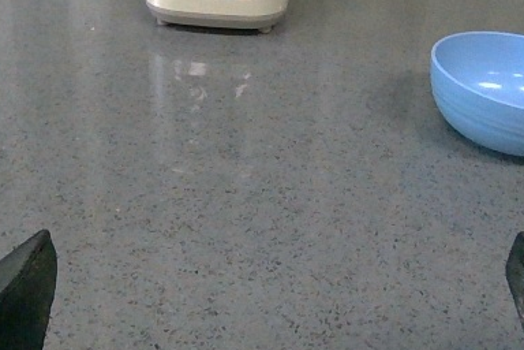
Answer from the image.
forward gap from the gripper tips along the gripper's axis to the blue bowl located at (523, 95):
12.8 inches.
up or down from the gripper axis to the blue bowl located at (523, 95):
Down.
